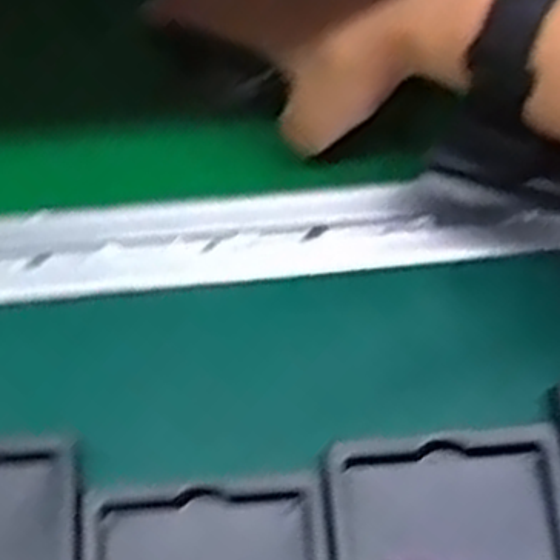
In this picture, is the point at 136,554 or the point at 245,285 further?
the point at 245,285

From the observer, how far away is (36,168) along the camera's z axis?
56.9 centimetres

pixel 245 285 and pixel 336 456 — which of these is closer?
pixel 336 456

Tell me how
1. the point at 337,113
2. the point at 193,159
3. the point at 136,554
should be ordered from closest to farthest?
1. the point at 136,554
2. the point at 337,113
3. the point at 193,159

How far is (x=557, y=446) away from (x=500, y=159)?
11.4 cm

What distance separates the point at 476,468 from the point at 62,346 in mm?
185

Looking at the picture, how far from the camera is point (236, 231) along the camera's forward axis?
53.9 centimetres

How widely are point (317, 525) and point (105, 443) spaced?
117mm

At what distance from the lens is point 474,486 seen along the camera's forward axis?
18.48 inches

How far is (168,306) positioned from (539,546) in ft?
0.613

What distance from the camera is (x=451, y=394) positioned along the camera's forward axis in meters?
0.522

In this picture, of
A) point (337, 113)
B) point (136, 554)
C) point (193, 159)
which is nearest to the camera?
point (136, 554)

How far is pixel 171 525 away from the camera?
1.501 ft

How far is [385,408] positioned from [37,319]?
0.511 feet

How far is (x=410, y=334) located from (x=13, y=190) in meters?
0.198

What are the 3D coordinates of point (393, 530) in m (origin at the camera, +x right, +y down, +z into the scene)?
(0.044, 0.096, 0.460)

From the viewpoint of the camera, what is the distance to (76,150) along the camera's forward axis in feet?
1.873

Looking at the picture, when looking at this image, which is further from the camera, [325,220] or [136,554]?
[325,220]

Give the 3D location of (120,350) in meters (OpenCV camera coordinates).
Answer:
(-0.070, 0.031, 0.526)

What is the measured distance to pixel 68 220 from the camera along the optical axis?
0.536 meters

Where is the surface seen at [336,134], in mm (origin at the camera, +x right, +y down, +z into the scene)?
(24, -62, 517)

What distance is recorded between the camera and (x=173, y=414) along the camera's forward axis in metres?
0.529

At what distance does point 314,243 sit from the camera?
537 mm
